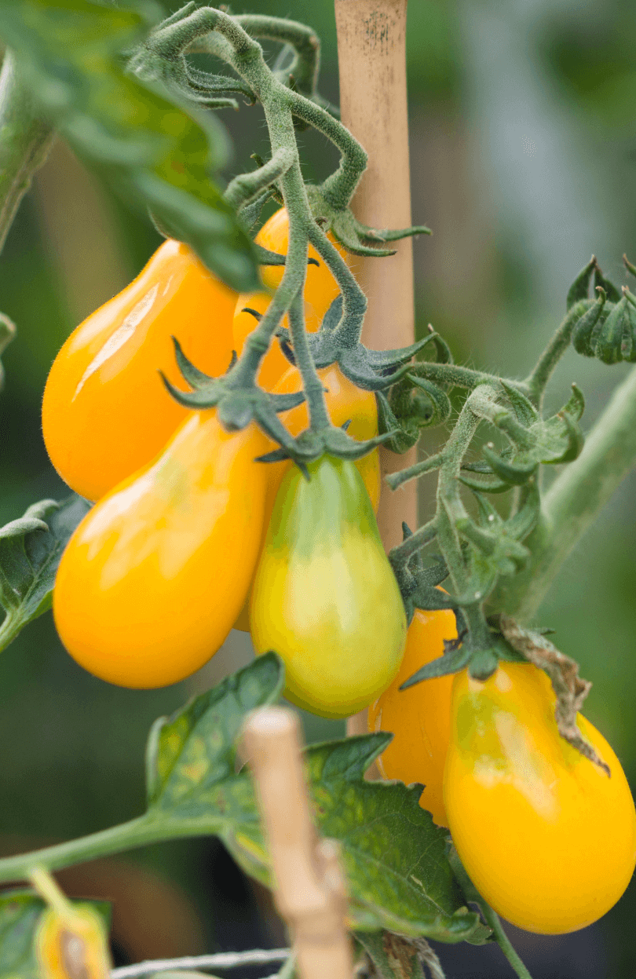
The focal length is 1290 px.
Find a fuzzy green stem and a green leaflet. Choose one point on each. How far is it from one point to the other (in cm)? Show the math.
Fuzzy green stem: pixel (452, 483), depth ≈ 21.5 cm
Green leaflet: pixel (341, 803), depth ≈ 20.3 cm
Difference in the image plane ≈ 5.4 cm
Depth difference = 21.5 - 20.3 = 1.2 cm
Distance = √(difference in the image plane² + depth difference²) = √(5.4² + 1.2²) = 5.5 cm
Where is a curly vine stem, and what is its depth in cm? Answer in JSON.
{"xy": [285, 173], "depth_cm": 20.4}
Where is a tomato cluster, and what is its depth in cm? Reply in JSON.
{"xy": [302, 586], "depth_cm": 19.8}
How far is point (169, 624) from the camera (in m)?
0.20
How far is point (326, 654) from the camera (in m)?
0.20
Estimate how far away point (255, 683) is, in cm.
19.3
